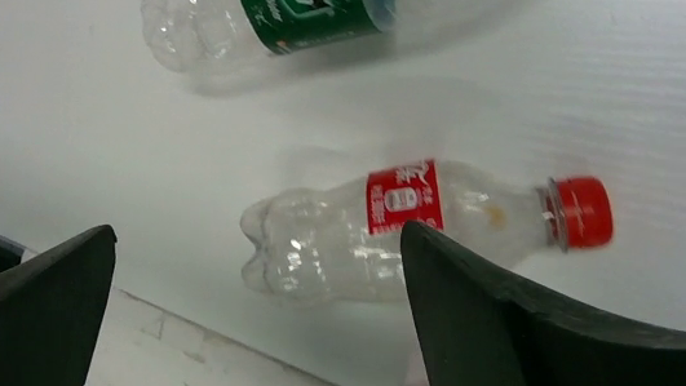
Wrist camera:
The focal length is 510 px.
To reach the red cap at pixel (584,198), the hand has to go right.
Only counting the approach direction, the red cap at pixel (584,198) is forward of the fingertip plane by 0.040 m.
